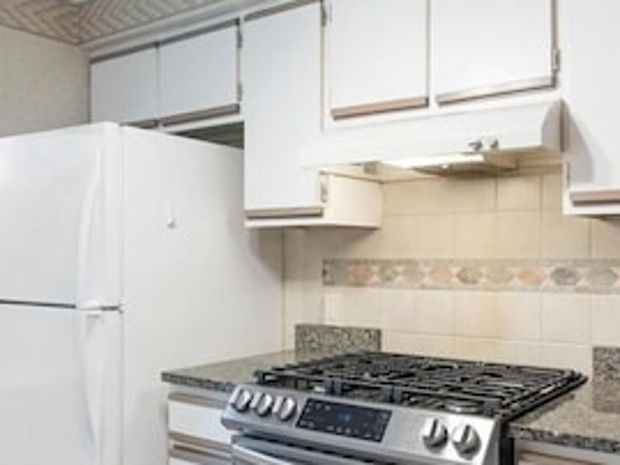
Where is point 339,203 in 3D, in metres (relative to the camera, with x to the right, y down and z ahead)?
(0.11, -0.10, 2.36)

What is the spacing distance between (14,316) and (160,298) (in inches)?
21.0

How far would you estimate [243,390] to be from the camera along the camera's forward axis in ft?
6.38

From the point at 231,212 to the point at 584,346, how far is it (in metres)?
1.33

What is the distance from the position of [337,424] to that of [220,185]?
1.13 meters

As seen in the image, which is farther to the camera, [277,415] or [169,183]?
[169,183]

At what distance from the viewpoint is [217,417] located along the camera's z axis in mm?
2129

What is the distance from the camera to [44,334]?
93.3 inches

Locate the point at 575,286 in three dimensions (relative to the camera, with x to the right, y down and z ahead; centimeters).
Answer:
(83, 17, 204)

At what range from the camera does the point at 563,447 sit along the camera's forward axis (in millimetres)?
1429

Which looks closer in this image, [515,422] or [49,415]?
[515,422]

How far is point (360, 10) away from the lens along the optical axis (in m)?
2.20

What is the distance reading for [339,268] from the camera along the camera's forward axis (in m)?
2.66

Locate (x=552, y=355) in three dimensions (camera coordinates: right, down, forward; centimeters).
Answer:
(77, 39, 208)

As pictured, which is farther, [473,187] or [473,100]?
[473,187]

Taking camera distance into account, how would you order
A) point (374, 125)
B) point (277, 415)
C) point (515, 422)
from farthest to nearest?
point (374, 125)
point (277, 415)
point (515, 422)

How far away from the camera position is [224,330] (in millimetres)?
2531

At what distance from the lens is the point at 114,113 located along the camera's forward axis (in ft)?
10.0

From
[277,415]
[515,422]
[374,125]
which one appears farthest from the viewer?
[374,125]

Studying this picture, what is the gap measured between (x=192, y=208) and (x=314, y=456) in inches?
41.1

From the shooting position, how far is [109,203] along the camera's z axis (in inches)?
86.6

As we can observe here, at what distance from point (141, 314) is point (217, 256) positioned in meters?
0.37

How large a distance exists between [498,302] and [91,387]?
131 centimetres
